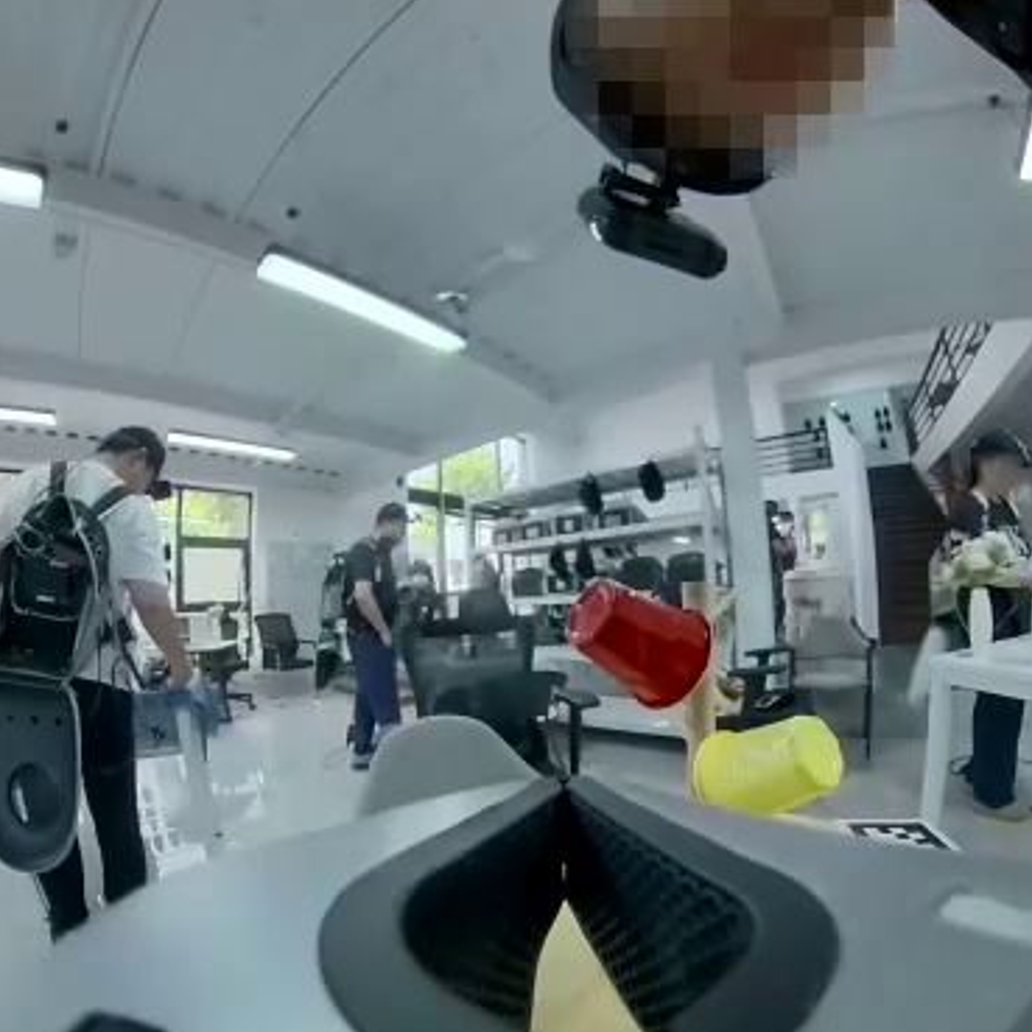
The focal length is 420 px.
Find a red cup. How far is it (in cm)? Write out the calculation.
Location: (655, 647)
Edges: (569, 623), (704, 671)
Apparent span = √((704 − 569)² + (671 − 623)²) = 143 px
True span ≈ 9.5 cm
Distance from the camera = focal length × true span ÷ apparent span = 420 × 9.5 ÷ 143 = 27.9 cm
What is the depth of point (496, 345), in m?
3.102
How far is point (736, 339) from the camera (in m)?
2.958
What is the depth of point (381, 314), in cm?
198.6
